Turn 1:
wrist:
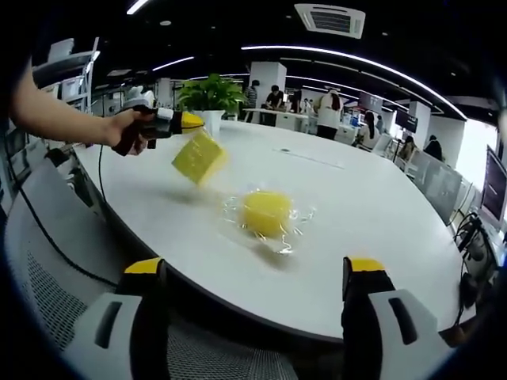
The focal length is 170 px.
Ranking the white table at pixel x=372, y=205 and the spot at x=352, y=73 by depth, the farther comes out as the spot at x=352, y=73.
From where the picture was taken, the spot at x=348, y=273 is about 8cm away.
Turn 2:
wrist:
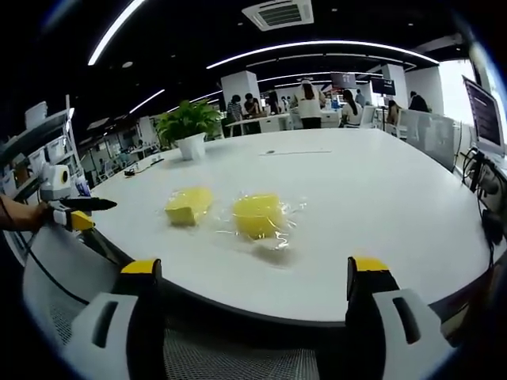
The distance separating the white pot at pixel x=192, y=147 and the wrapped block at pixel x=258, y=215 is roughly 72cm.
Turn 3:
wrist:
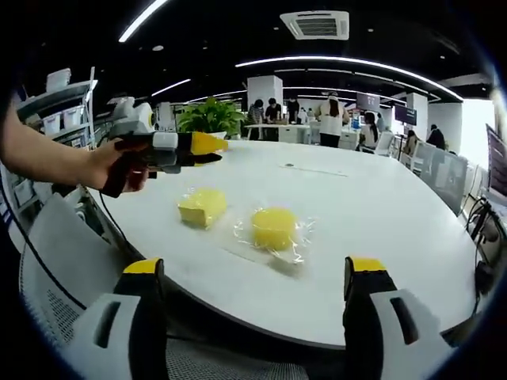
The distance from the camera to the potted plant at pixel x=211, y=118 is 75cm.
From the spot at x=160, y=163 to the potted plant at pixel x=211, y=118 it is 62cm.
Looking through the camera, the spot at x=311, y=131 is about 308cm away.
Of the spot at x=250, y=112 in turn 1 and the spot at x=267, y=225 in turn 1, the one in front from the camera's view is the spot at x=267, y=225 in turn 1.
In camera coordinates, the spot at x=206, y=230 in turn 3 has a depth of 31cm.
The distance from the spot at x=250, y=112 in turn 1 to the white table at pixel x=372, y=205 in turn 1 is 370cm.
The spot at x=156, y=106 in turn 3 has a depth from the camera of 487cm.
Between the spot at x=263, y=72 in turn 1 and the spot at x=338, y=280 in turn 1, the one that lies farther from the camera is the spot at x=263, y=72 in turn 1.
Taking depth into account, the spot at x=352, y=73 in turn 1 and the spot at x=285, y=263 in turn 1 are 631cm apart.
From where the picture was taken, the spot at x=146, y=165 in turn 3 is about 21cm away.
